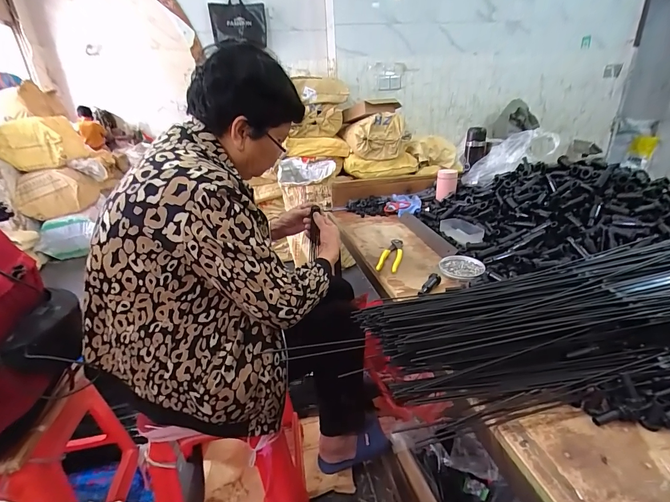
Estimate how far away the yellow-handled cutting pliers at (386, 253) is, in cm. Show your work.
Opposite edges: (393, 239), (379, 271)
True size parallel to the image plane ≈ 8.3 cm
Apparent size = √((393 − 379)² + (271 − 239)²) = 35 px
Focal length ≈ 340 px
Distance = focal length × true size / apparent size = 340 × 8.3 / 35 = 80.6 cm
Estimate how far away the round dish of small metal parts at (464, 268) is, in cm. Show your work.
Opposite edges: (438, 265), (485, 270)
True size parallel to the image plane ≈ 10.2 cm
Apparent size = √((485 − 438)² + (270 − 265)²) = 47 px
Distance = focal length × true size / apparent size = 340 × 10.2 / 47 = 73.8 cm
